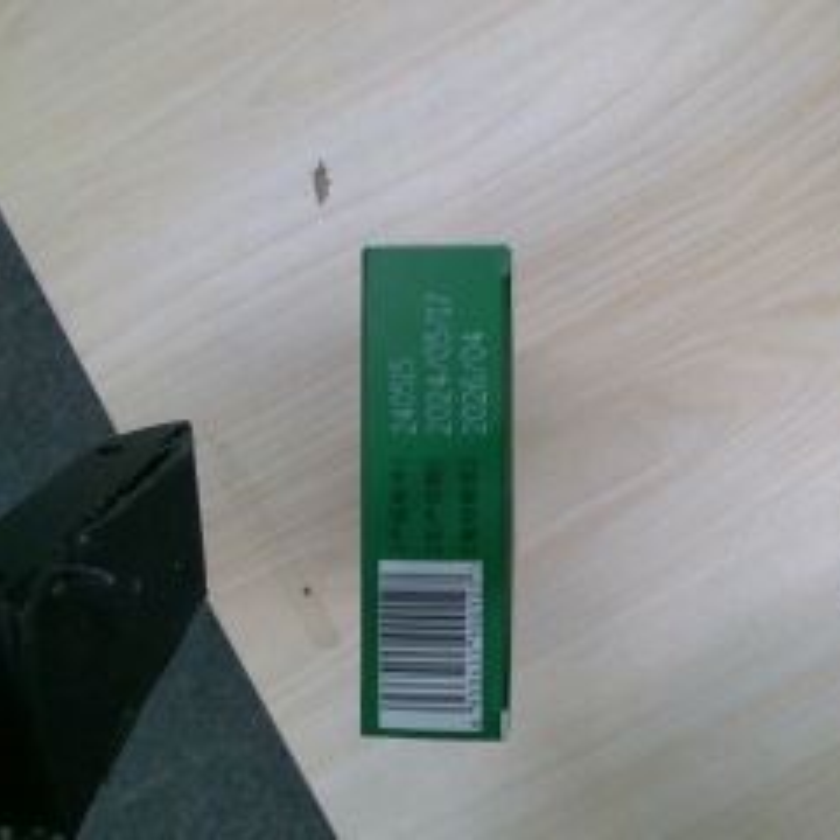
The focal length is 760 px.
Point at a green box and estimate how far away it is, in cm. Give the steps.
Location: (435, 292)
Endpoints: (435, 246), (435, 736)
Apparent size = 736 − 246 = 490 px
True size ≈ 8.9 cm
Distance from the camera = focal length × true size / apparent size = 760 × 8.9 / 490 = 13.8 cm
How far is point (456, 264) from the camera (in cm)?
13.7
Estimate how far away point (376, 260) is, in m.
0.137
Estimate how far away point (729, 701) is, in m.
0.278
